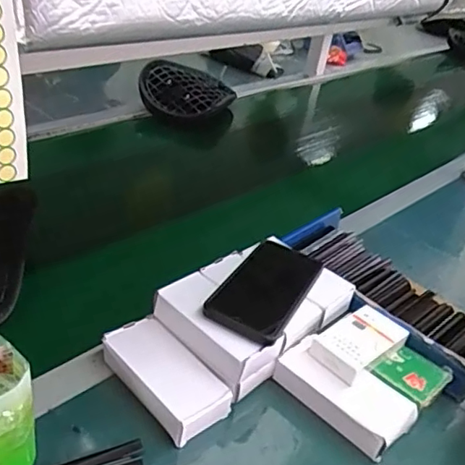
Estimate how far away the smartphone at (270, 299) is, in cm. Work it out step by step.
Opposite edges: (289, 247), (234, 332)
Real size parallel to the image plane ~ 10.8 cm
Size in the image = sqrt((289 - 234)**2 + (332 - 247)**2) = 101 px
Focal length ~ 550 px
Depth = focal length * real size / size in the image = 550 * 10.8 / 101 = 58.8 cm
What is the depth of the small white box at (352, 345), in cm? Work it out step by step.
Opposite edges: (324, 367), (388, 318)
Real size parallel to the image plane ~ 8.4 cm
Size in the image = sqrt((388 - 324)**2 + (367 - 318)**2) = 81 px
Depth = focal length * real size / size in the image = 550 * 8.4 / 81 = 57.0 cm
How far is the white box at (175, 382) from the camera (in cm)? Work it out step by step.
Opposite edges: (124, 325), (211, 426)
Real size parallel to the image plane ~ 12.8 cm
Size in the image = sqrt((211 - 124)**2 + (426 - 325)**2) = 133 px
Depth = focal length * real size / size in the image = 550 * 12.8 / 133 = 52.9 cm
